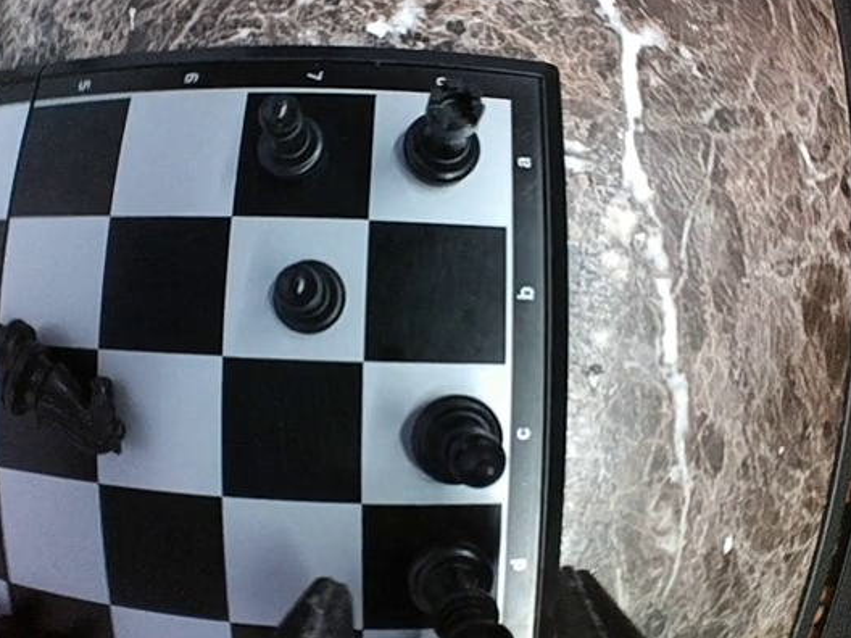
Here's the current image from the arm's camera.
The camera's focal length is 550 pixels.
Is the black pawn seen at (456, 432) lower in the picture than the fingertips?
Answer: No.
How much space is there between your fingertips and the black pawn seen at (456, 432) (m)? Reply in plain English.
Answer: The gap from the gripper tips to the black pawn seen at (456, 432) is around 0.034 metres.
